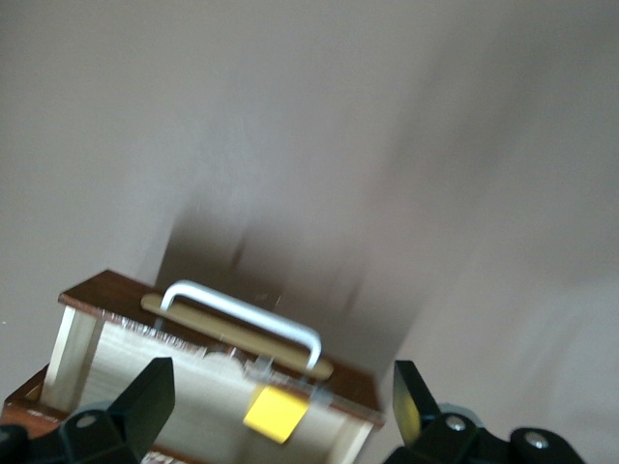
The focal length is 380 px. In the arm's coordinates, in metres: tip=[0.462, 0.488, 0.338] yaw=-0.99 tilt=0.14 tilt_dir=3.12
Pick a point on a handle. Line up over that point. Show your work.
Handle: at (284, 328)
Where the gripper would land: (321, 219)
Gap right in the image ≈ -0.030 m
Gap up in the image ≈ -0.080 m
Image right, in the arm's axes = (cos(yaw), sin(yaw)) = (cos(-0.99), sin(-0.99)) = (0.549, -0.836)
Image up, in the arm's axes = (-sin(yaw), cos(yaw)) = (0.836, 0.549)
Move = gap right × image right + gap up × image up = -0.030 × (0.549, -0.836) + (-0.080) × (0.836, 0.549) = (-0.083, -0.019) m
New position = tip + move = (0.462, 0.488) + (-0.083, -0.019) = (0.379, 0.469) m
Distance to move = √((-0.083)² + (-0.019)²) = 0.085 m
Lined up before the move (within 0.02 m)? 0.085 ≥ 0.02, so no
